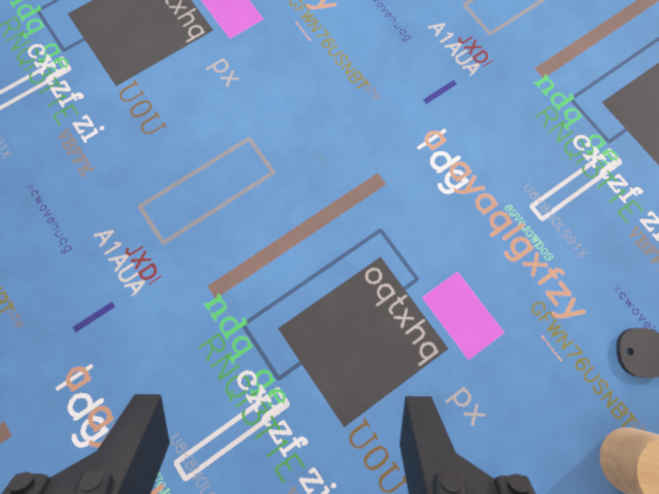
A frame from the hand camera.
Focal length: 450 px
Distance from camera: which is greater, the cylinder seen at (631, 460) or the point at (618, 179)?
The point at (618, 179)

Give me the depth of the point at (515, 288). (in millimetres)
Approximately 256 millimetres

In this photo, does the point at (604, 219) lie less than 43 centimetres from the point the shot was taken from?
Yes

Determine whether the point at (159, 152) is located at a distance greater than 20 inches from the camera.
No

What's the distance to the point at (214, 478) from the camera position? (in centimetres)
Approximately 23.2 centimetres

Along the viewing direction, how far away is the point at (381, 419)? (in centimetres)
Approximately 23.9 centimetres

